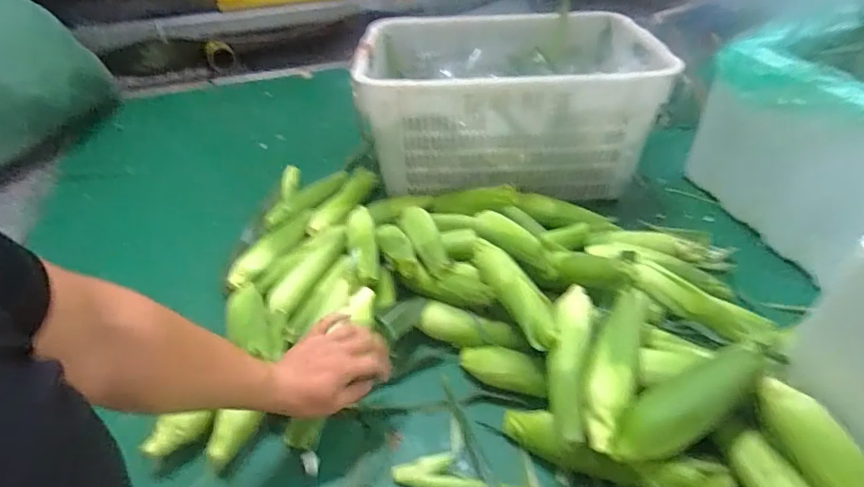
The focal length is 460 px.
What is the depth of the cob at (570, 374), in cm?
60.0
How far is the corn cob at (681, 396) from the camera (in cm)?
51.0
